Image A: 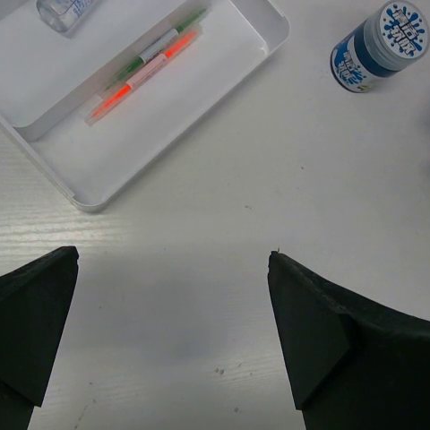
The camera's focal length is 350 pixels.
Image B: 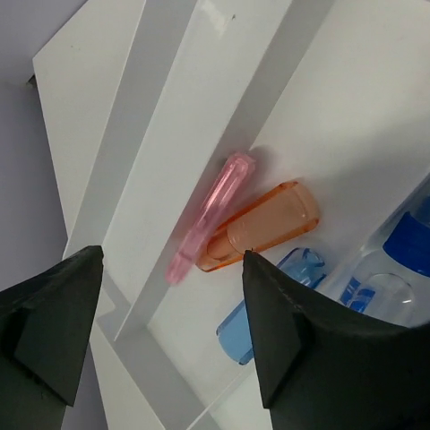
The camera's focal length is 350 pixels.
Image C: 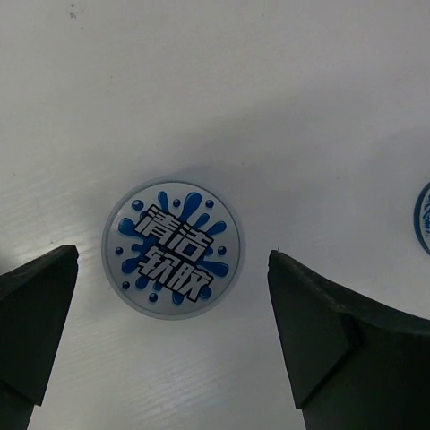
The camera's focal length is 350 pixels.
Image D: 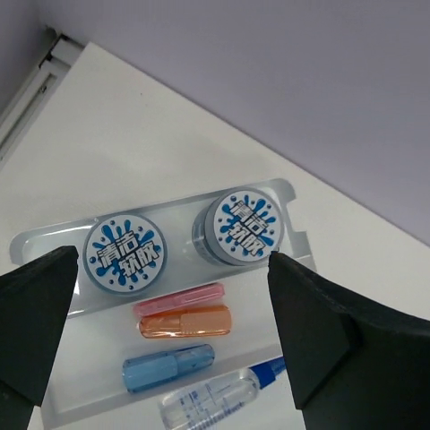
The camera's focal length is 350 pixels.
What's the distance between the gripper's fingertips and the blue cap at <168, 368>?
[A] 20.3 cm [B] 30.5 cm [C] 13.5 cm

[A]

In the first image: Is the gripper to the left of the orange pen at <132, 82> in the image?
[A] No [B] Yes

[A]

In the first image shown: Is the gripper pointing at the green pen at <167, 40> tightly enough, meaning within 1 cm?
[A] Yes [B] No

[B]

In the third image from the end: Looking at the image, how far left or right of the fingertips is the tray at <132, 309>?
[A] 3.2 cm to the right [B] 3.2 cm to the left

[B]

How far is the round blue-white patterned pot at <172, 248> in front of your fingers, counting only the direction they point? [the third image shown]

0.6 cm

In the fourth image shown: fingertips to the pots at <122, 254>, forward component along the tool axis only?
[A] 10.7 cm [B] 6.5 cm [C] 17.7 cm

[B]

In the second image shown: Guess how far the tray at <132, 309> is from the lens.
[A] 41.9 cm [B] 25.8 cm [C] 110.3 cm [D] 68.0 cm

[B]

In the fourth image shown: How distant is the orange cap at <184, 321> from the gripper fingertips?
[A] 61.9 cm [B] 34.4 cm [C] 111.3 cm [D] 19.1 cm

[D]

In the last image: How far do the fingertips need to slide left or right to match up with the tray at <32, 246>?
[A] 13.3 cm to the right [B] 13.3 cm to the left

[B]

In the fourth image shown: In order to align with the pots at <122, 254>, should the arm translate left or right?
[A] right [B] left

[B]

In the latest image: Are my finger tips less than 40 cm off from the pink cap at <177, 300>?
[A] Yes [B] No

[A]

